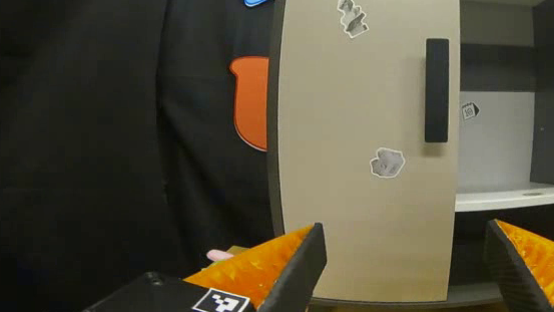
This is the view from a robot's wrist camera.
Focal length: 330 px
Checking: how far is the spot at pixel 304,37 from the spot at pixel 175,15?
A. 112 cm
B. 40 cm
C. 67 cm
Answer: C. 67 cm
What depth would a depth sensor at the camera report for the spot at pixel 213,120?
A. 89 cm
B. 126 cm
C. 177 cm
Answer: A. 89 cm
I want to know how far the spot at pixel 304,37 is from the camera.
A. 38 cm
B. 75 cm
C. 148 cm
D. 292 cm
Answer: A. 38 cm
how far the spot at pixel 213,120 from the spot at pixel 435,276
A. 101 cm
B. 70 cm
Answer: B. 70 cm
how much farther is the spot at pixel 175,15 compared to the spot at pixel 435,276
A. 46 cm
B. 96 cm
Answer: A. 46 cm
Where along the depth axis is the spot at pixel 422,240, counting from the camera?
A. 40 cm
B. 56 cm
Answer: A. 40 cm
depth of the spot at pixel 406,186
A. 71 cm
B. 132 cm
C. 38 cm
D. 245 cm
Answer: C. 38 cm
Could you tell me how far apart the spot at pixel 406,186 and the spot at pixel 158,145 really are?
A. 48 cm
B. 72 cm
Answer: B. 72 cm
